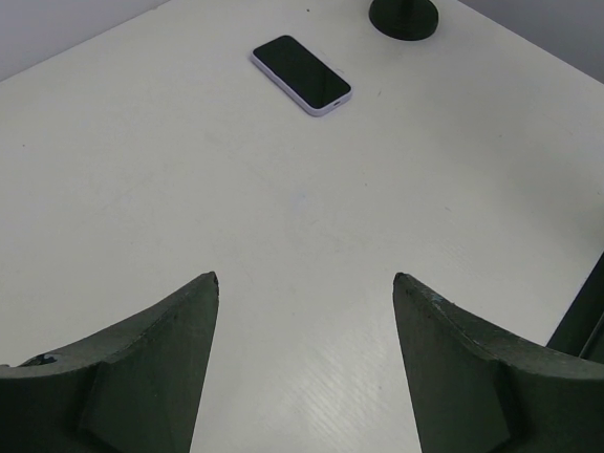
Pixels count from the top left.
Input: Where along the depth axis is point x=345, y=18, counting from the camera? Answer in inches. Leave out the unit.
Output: 25.8
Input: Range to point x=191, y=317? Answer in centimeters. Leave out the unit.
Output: 11.6
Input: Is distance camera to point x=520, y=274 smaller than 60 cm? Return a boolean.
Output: True
